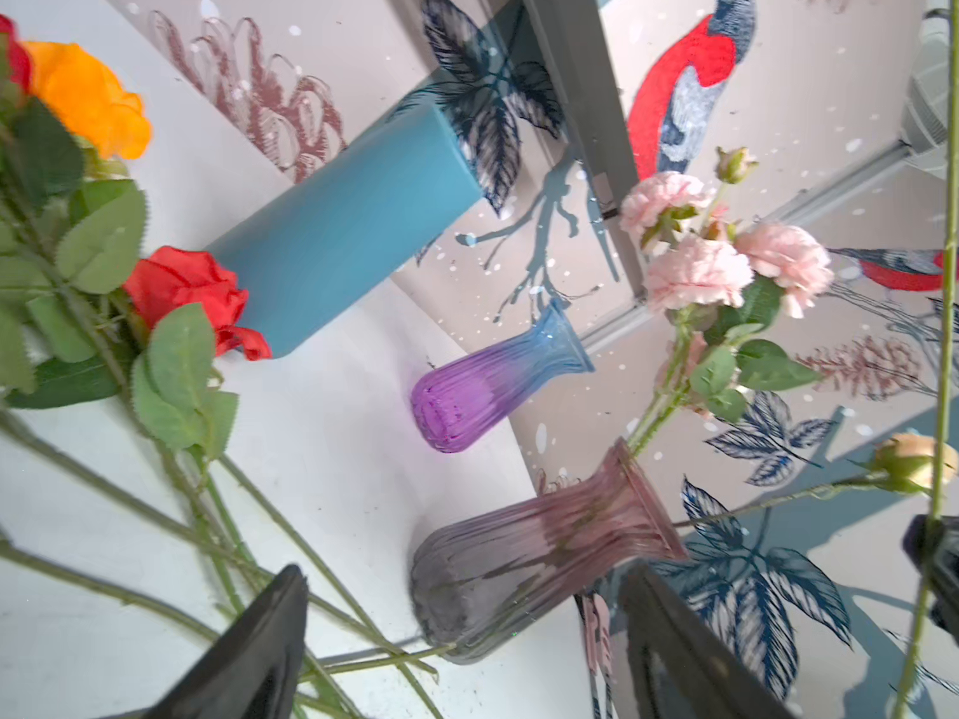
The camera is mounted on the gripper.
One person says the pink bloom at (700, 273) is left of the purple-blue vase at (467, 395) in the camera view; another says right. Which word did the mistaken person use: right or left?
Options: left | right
left

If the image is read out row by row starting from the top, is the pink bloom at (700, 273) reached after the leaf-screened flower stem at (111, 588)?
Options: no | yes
no

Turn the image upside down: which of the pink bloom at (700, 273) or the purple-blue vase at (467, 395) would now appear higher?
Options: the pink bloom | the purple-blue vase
the purple-blue vase

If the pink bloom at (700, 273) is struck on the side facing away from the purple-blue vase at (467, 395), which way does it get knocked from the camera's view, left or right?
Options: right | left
left

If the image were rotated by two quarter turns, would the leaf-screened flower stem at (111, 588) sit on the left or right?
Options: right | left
right

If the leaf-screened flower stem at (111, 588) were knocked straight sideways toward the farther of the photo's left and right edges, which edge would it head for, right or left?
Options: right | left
right

